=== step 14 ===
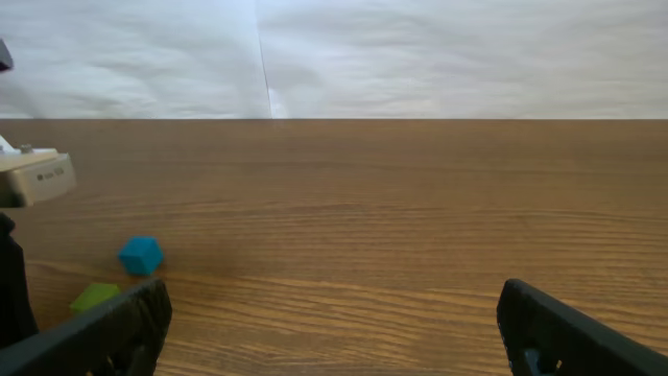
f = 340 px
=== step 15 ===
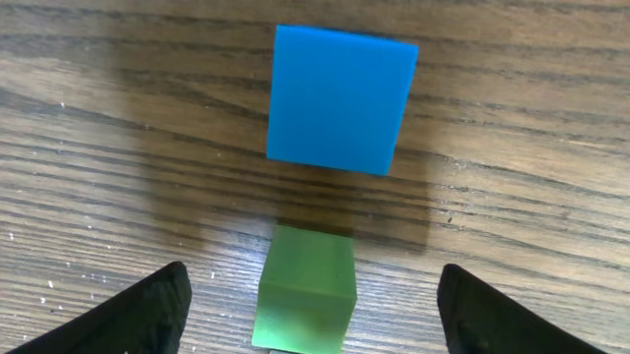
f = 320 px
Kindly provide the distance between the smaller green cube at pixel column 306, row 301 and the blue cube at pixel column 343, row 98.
52mm
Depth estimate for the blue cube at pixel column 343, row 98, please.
67mm or so.
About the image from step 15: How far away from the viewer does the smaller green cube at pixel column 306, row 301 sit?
The camera is 84mm from the smaller green cube at pixel column 306, row 301.
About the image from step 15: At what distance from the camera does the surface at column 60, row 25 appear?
I'd estimate 85mm.
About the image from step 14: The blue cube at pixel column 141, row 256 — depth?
I'd say 331mm.
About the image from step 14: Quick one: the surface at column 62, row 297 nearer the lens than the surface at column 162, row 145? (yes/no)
yes
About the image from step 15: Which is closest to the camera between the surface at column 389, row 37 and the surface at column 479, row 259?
The surface at column 389, row 37, it seems.
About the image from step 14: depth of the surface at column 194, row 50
Looks like 605mm.
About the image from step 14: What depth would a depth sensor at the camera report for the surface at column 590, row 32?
The surface at column 590, row 32 sits about 501mm away.
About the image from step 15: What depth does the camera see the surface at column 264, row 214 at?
The camera is 104mm from the surface at column 264, row 214.
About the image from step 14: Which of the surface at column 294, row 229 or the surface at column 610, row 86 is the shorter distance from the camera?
That would be the surface at column 294, row 229.
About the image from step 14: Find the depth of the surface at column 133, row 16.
Depth: 587mm.
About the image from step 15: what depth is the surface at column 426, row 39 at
I'd estimate 82mm.
